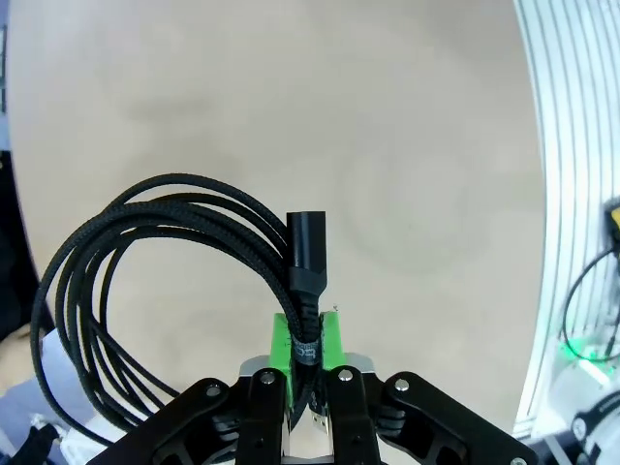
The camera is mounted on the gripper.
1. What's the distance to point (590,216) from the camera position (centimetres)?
42.9
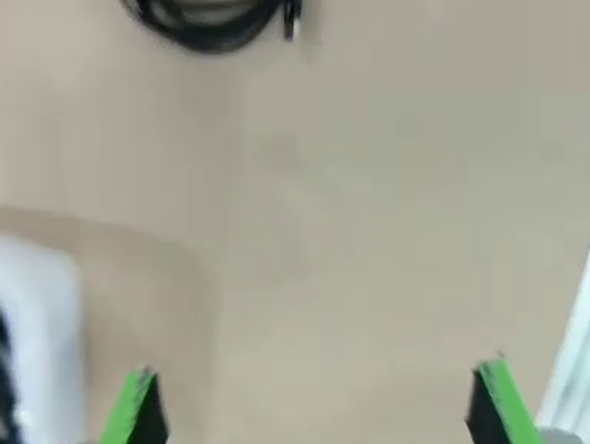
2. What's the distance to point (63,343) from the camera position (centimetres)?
38.5
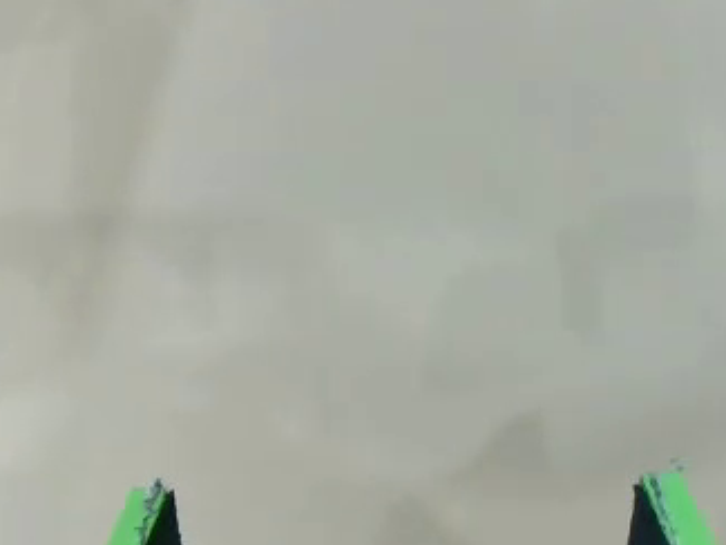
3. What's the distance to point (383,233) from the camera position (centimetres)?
19.7
